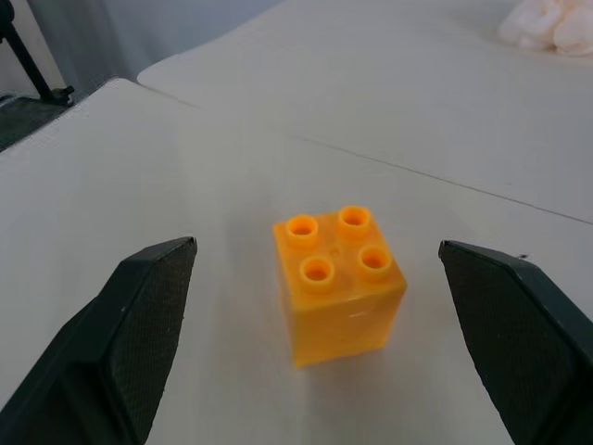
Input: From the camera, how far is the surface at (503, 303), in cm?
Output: 7.3 centimeters
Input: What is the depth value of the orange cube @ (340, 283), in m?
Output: 0.106 meters
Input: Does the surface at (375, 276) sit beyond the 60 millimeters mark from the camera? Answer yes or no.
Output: yes
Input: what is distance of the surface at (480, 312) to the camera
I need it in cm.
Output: 8.2 centimeters
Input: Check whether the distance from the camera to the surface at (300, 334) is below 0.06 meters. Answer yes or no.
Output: no
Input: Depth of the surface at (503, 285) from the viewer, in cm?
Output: 7.3 centimeters
